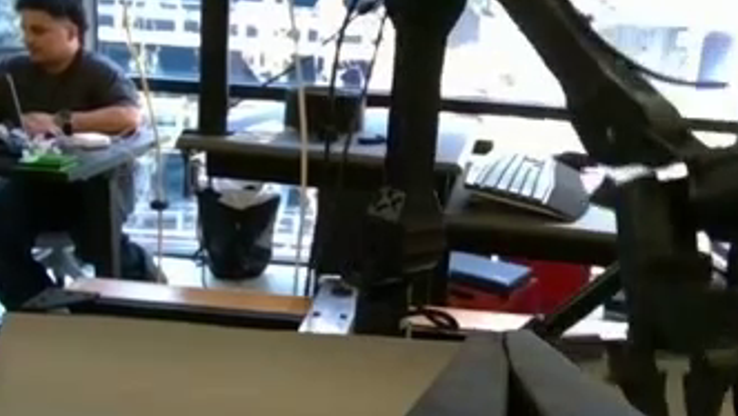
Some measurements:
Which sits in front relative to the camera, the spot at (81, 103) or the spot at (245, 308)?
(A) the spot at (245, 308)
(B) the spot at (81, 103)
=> (A)
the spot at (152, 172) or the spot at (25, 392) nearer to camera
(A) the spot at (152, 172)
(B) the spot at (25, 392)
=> (B)
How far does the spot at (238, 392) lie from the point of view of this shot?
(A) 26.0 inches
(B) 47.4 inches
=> (A)
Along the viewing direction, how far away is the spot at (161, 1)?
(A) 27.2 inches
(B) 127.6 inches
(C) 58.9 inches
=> (B)
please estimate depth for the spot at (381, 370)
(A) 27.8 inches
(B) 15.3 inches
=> (A)
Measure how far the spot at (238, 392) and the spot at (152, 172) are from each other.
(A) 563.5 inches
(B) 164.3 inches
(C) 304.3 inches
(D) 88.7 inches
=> (D)
